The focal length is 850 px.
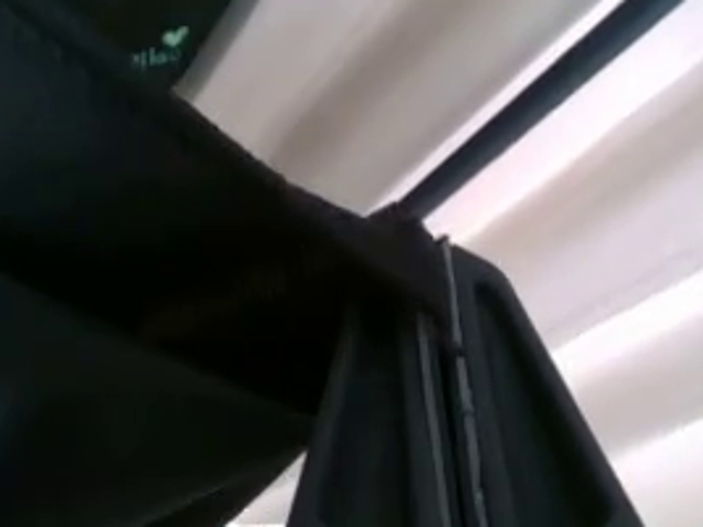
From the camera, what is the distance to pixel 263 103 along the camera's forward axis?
0.81m

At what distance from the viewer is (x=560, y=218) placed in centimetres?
82.3

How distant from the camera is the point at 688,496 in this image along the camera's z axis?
37.51 inches

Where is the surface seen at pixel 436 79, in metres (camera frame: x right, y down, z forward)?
(0.075, -0.155, 0.732)

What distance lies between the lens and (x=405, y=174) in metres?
0.77

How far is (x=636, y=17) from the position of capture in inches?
16.91

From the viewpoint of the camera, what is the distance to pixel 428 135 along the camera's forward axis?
0.75 metres

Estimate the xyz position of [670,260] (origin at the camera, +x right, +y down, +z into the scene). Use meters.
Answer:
(0.284, -0.001, 0.748)

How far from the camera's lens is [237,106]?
811 mm

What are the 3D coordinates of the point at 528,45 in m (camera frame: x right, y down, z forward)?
(0.138, -0.167, 0.662)

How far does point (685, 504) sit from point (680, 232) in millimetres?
396

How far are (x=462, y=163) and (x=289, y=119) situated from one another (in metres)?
0.36

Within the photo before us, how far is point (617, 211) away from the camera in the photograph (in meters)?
0.78

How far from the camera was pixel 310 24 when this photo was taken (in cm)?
73.7
